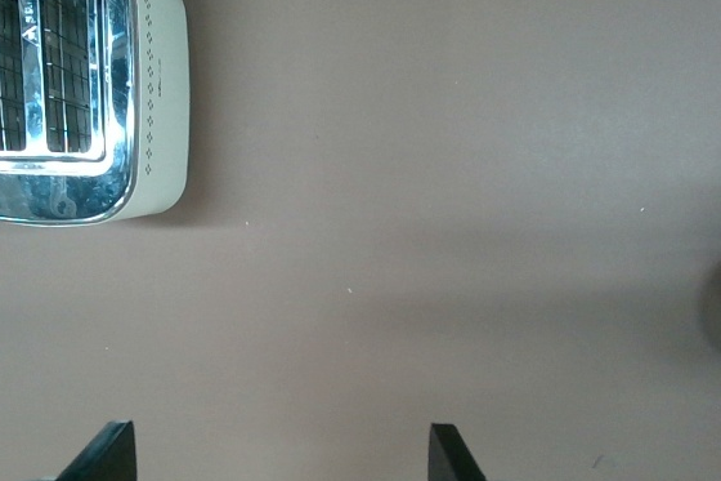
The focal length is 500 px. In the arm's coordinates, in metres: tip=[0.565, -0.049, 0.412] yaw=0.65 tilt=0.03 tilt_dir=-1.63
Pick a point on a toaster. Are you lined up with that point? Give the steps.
Toaster: at (61, 45)
Where the gripper would land: (312, 278)
Gap right in the picture: about -0.196 m
Gap up in the picture: about 0.215 m
Picture right, in the arm's axes = (cos(yaw), sin(yaw)) = (cos(0.65), sin(0.65)) = (0.796, 0.605)
Picture up, in the arm's axes = (-sin(yaw), cos(yaw)) = (-0.605, 0.796)
Move = gap right * picture right + gap up * picture up = -0.196 * (0.796, 0.605) + 0.215 * (-0.605, 0.796) = (-0.286, 0.053) m
Goal = tip + move = (0.565, -0.049) + (-0.286, 0.053) = (0.279, 0.004) m
Length of the move = sqrt((-0.286)^2 + 0.053^2) = 0.291 m
Lined up (within 0.02 m)? 0.291 >= 0.02, so no
